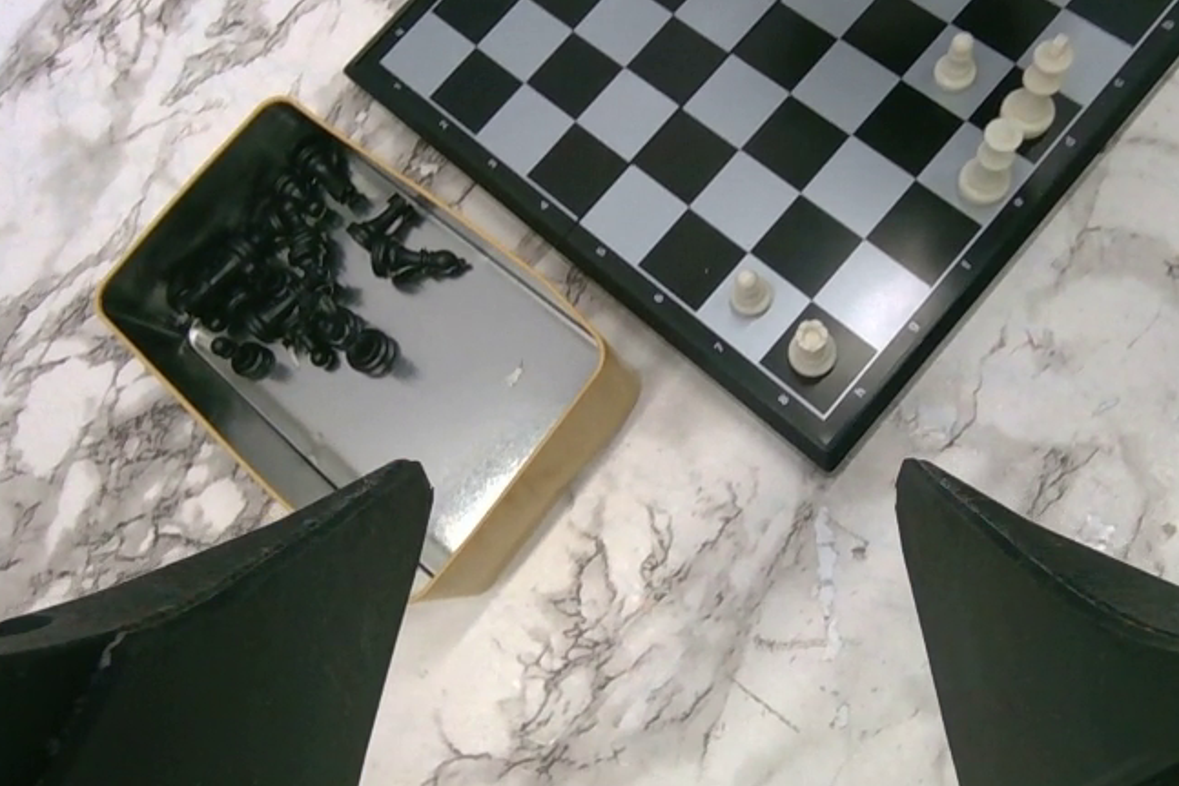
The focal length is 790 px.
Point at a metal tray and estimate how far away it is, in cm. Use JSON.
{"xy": [500, 405], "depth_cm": 32.3}
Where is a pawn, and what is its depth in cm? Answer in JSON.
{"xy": [988, 168], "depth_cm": 27.8}
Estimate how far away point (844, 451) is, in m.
0.29
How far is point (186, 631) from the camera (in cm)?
7.7
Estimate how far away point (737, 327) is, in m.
0.30
